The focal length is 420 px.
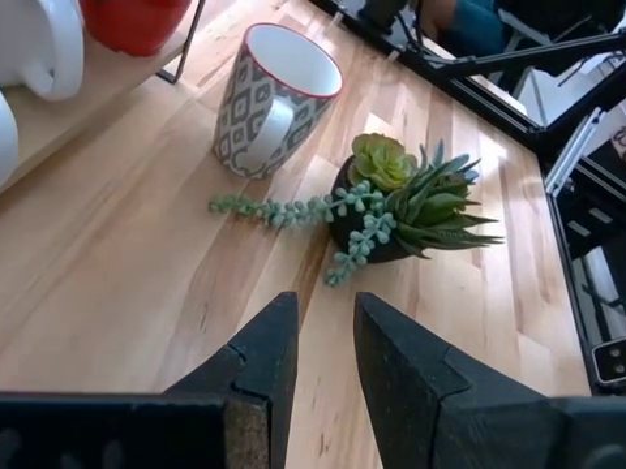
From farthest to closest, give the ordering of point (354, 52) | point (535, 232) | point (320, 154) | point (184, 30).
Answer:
1. point (354, 52)
2. point (535, 232)
3. point (320, 154)
4. point (184, 30)

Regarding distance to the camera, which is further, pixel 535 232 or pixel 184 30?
pixel 535 232

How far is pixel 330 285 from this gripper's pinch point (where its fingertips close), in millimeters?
240

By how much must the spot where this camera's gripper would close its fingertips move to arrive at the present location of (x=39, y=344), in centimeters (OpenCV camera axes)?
(-15.4, 4.0, 11.1)

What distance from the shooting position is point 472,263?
0.470m

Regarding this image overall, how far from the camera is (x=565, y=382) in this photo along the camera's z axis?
1.407 feet

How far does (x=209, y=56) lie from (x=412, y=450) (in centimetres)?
46.3

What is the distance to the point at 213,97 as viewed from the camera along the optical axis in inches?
16.34

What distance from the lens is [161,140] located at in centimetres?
34.9

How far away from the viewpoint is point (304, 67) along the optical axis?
354 millimetres

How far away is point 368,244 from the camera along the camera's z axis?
0.322 metres

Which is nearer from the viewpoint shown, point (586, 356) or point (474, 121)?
point (586, 356)

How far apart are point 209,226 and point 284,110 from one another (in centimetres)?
10.5

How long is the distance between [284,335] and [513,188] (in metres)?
0.640

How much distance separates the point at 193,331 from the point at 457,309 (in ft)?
0.849

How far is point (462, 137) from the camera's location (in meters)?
0.653

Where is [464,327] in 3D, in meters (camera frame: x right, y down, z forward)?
(0.142, 0.088, 0.402)

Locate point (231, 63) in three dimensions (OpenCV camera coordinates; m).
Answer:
(-0.091, -0.190, 0.465)

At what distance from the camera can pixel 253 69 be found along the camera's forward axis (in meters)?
0.295

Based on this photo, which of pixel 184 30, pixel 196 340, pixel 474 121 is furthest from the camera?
pixel 474 121

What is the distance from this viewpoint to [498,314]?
17.29 inches

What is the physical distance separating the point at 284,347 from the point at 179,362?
0.203 metres

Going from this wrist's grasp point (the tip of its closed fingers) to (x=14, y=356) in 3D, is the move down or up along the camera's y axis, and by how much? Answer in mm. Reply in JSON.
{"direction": "down", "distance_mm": 44}

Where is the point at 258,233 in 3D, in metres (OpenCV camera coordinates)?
(-0.045, -0.001, 0.344)

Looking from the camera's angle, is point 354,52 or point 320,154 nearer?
point 320,154

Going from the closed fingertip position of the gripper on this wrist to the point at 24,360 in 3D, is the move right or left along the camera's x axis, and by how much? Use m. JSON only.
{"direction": "left", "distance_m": 0.157}

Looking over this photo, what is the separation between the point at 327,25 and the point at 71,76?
0.513 m
